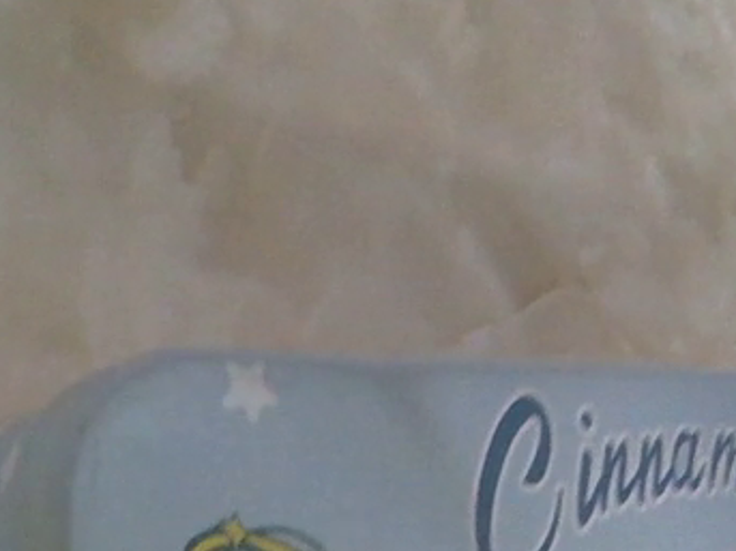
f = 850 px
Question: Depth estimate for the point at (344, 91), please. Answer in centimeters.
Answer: 20.2

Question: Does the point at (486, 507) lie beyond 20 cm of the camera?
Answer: no

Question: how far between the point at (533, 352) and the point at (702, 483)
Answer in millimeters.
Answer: 99

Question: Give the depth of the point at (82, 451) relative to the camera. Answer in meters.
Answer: 0.074

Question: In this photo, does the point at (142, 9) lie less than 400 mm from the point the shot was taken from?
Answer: yes

